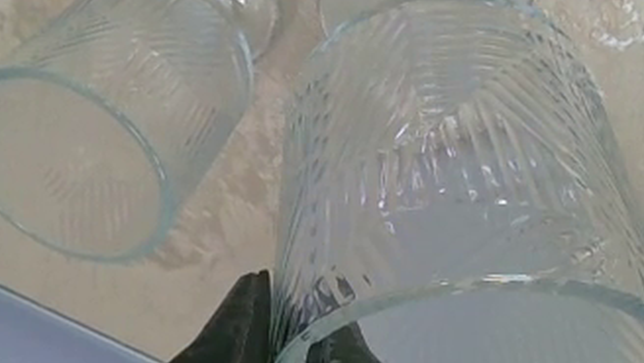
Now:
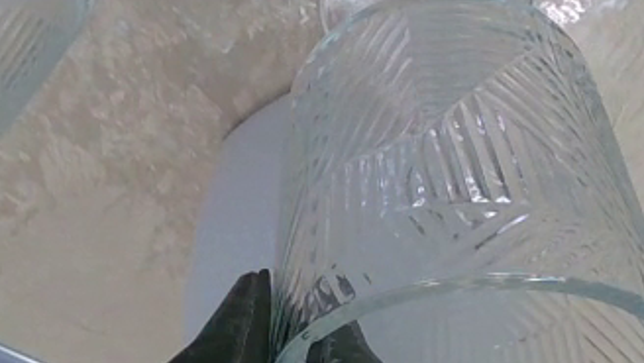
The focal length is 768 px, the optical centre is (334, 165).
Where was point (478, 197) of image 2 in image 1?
moved
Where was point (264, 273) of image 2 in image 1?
on the gripper
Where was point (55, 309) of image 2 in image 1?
hidden
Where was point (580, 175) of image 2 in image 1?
moved
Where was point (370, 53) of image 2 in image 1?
moved
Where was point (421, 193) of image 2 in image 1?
moved
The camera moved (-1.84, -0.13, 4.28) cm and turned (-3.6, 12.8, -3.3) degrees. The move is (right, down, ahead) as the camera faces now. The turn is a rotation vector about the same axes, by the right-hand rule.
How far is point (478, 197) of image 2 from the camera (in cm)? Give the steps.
In image 1: it moved, so can't triangulate
Depth by eye ≈ 11.2 cm
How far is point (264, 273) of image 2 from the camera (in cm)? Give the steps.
In image 1: it moves with the camera, so can't triangulate
Depth by eye ≈ 14.4 cm
